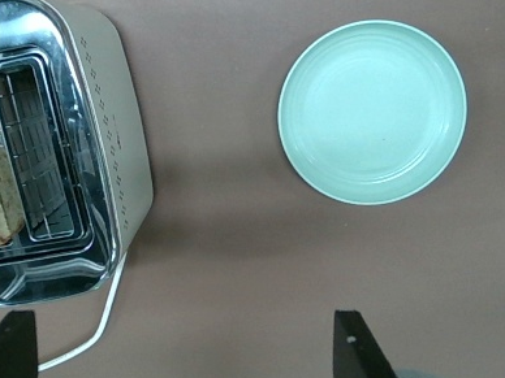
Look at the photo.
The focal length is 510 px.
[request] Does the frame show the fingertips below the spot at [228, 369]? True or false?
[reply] false
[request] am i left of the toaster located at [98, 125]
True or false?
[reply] false
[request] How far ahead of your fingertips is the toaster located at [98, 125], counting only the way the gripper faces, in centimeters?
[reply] 23.6 centimeters
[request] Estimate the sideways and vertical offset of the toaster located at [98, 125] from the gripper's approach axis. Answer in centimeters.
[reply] 8.5 centimeters left / 4.6 centimeters up
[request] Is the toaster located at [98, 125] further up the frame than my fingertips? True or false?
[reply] true
